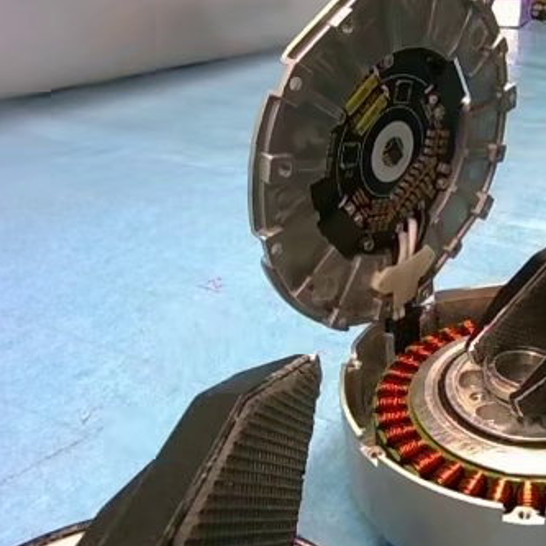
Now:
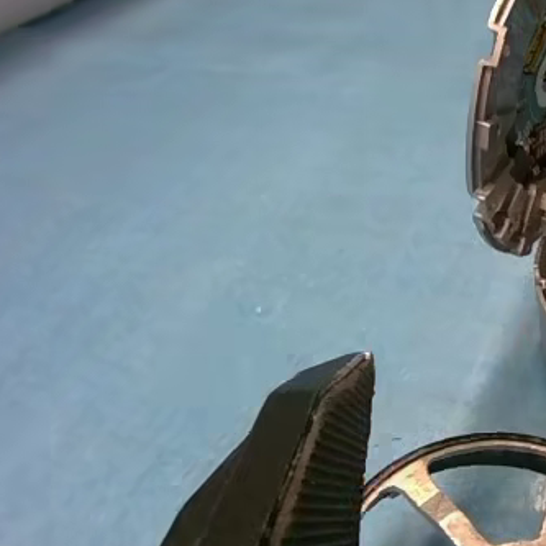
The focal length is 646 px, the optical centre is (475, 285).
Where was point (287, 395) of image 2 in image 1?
on the gripper
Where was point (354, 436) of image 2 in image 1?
on the gripper
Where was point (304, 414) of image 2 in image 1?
on the gripper
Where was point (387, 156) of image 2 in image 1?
hidden
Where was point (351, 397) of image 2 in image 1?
on the gripper
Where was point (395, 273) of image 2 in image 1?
[239, 353]
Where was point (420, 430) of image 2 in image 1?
hidden
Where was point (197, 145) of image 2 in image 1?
[108, 213]
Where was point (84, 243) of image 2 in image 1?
out of view
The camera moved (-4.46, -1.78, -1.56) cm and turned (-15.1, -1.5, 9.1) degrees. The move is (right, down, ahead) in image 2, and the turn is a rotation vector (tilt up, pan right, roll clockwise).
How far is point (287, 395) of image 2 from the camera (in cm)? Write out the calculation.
In image 1: it moves with the camera, so can't triangulate
Depth by eye ≈ 8.6 cm
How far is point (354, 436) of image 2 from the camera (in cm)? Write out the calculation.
In image 1: it moves with the camera, so can't triangulate
Depth by eye ≈ 9.5 cm
